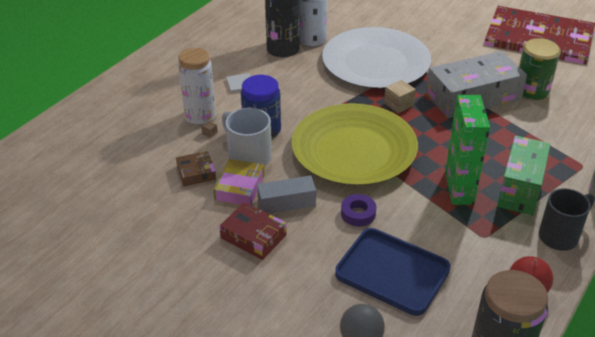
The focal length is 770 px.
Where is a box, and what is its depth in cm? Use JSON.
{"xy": [466, 149], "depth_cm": 129.2}
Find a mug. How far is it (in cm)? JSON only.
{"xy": [248, 143], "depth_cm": 141.0}
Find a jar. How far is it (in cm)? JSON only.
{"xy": [196, 86], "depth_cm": 148.8}
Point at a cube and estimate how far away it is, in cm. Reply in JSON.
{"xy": [209, 129], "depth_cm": 151.2}
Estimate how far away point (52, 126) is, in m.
1.558
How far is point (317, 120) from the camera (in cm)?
153.6
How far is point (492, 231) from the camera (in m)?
1.330
